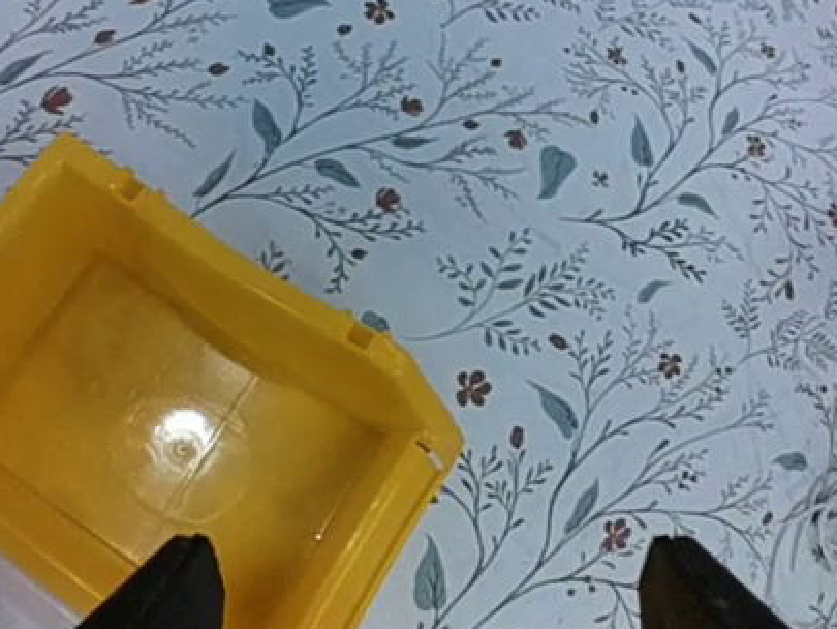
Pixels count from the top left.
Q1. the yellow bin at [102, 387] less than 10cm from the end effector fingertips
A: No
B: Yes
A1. A

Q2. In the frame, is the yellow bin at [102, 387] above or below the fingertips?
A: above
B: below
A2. A

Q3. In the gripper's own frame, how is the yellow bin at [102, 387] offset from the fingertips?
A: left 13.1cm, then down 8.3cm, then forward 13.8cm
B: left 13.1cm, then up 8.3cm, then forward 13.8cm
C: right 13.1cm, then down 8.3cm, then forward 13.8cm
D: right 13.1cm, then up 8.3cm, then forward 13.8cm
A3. A

